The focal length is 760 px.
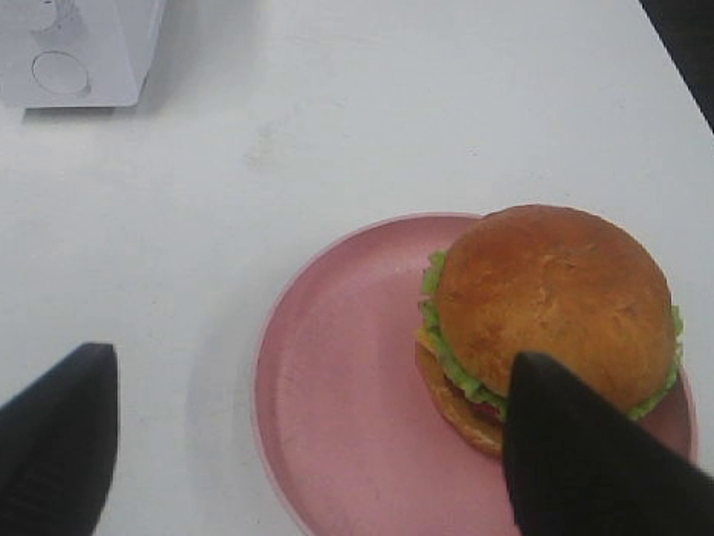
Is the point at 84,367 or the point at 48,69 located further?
the point at 48,69

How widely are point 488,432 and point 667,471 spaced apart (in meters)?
0.268

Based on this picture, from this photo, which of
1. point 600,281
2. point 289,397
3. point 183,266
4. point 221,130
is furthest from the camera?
point 221,130

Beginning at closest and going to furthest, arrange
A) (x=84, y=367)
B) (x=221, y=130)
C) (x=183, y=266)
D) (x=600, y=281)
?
(x=84, y=367)
(x=600, y=281)
(x=183, y=266)
(x=221, y=130)

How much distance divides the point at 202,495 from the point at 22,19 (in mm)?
291

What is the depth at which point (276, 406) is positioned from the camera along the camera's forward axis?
376mm

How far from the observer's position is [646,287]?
12.69 inches

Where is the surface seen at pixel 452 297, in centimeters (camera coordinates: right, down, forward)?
(4.2, 1.2, 34.0)

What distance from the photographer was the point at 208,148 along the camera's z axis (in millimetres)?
504

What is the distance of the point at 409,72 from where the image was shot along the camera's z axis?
55.9 centimetres

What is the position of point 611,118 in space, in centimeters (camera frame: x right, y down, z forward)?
(17.5, -10.4, 53.0)

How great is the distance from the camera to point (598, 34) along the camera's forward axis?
591 millimetres

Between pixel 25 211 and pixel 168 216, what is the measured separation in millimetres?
90

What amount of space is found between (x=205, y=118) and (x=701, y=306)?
0.332 m

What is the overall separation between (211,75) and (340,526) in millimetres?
344

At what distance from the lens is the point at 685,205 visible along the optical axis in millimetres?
481

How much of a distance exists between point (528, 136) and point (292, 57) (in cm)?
18.7

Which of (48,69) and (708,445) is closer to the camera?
(708,445)

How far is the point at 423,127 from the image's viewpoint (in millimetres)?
521

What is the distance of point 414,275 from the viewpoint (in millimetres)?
429

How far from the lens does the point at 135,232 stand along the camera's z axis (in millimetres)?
458

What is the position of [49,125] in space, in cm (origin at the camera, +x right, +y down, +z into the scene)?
(-21.4, -9.8, 51.7)
